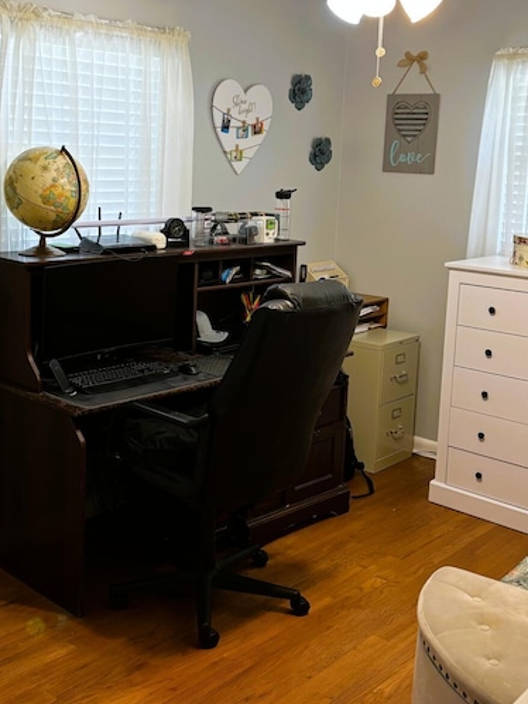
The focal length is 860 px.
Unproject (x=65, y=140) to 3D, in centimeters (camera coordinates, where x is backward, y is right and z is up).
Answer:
(-328, -78, 83)

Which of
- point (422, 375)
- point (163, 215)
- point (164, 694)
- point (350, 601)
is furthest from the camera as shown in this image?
point (422, 375)

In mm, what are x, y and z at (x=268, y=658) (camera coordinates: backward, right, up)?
(-2768, 12, -964)

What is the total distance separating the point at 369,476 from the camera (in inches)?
168

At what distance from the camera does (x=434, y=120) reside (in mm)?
4337

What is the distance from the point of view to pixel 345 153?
470 cm

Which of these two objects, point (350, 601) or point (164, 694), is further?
point (350, 601)

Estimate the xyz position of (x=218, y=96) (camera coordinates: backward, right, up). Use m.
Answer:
(-3.91, -0.21, 1.19)

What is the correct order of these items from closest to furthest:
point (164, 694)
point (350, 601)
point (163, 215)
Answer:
point (164, 694) < point (350, 601) < point (163, 215)

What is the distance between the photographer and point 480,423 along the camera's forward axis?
389 cm

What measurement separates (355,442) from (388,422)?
0.20m

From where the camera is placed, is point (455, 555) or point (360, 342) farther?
point (360, 342)

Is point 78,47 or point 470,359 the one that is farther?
point 470,359

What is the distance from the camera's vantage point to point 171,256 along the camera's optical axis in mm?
3298

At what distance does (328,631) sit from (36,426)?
121 cm

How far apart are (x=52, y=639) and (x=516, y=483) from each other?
2.08 m

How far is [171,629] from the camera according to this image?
2.89 meters

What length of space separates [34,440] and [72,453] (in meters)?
0.23

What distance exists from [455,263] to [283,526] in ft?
4.57

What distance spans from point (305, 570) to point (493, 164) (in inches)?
83.2

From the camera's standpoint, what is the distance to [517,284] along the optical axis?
368cm

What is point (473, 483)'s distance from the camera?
12.9 ft

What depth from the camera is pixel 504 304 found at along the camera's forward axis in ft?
12.3
